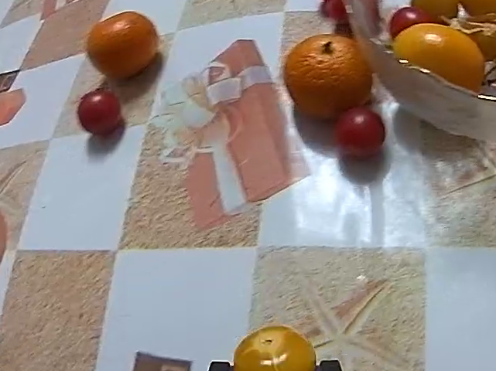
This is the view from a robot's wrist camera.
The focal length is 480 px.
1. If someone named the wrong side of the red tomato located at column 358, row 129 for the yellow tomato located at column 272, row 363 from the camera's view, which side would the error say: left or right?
Right.
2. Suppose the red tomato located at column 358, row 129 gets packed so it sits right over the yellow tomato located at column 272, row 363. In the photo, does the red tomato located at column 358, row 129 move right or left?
Left.
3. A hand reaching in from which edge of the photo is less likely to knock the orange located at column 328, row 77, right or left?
Left.
